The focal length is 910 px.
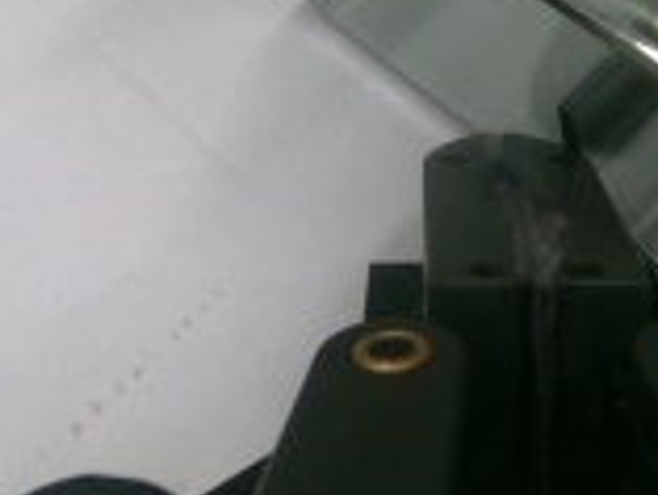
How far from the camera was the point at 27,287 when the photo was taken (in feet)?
0.431

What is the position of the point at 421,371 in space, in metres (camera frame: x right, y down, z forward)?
(0.008, 0.010, 0.072)

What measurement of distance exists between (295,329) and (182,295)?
0.056 feet

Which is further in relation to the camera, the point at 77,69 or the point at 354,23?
the point at 77,69

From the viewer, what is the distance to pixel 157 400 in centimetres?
11.8

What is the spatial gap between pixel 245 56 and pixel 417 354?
2.90 inches

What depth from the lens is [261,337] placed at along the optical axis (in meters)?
0.117

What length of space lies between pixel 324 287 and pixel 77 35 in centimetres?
6.2

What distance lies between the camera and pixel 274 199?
124 mm

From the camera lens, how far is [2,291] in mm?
132

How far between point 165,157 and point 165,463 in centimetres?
4.3

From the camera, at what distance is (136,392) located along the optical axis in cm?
11.9

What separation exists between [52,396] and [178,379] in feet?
0.057

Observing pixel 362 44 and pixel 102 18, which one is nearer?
pixel 362 44

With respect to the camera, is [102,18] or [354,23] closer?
[354,23]

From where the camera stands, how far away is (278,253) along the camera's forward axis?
121mm

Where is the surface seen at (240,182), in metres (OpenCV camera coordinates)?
(-0.011, -0.009, 0.127)

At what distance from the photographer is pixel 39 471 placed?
4.69 inches

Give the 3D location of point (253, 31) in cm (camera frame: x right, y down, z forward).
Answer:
(-1.0, -3.2, 13.7)

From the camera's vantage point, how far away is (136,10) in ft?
0.479
